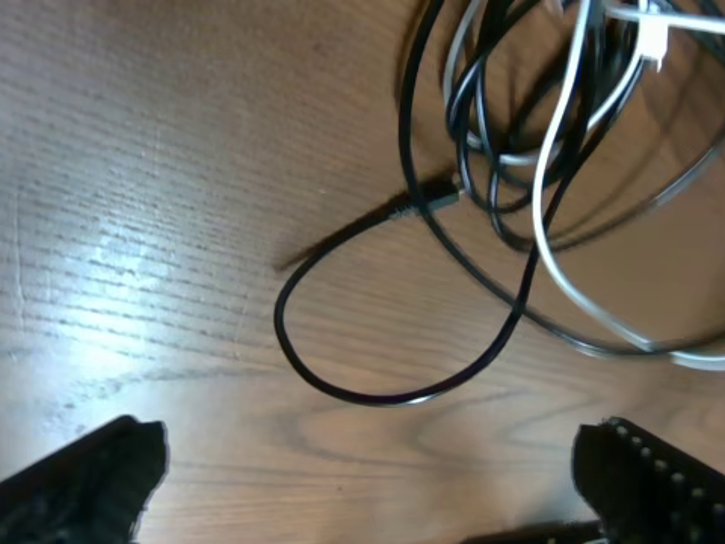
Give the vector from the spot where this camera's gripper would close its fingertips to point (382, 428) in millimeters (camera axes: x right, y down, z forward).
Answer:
(12, 66, 219)

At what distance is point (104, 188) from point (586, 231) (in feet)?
0.81

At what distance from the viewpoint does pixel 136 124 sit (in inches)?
6.38

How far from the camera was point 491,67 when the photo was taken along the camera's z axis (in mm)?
199

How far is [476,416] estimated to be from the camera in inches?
13.86

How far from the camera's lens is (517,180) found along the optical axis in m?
0.24

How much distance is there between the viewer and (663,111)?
0.25 metres

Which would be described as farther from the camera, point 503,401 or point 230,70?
point 503,401

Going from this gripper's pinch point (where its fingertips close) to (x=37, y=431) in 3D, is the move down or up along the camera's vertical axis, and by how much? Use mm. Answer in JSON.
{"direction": "down", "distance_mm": 36}

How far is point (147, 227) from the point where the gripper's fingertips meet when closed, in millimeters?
129

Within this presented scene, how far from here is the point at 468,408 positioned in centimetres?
34.1

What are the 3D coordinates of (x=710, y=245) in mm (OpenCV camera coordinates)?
(251, -19, 345)

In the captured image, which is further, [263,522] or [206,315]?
[263,522]

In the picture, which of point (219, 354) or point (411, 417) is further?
point (411, 417)

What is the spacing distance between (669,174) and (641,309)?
11.5 cm

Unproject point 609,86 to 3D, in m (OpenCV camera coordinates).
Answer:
(0.113, -0.085, 0.220)

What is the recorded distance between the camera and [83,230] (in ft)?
0.57

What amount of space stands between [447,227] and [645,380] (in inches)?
12.15

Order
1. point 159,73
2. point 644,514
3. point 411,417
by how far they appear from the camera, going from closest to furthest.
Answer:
point 644,514, point 159,73, point 411,417

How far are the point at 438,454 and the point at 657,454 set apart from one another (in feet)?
0.99

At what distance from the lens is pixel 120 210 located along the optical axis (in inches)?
6.91

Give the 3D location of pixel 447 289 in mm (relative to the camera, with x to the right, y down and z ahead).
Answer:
(46, 9, 264)

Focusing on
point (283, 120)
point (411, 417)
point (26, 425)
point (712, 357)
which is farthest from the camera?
point (712, 357)

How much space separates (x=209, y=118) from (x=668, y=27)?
0.685 feet

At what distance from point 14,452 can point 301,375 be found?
13.0 centimetres

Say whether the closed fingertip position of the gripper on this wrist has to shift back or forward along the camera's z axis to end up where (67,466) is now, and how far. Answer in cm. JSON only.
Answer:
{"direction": "back", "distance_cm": 2.1}

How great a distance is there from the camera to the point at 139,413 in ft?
0.76
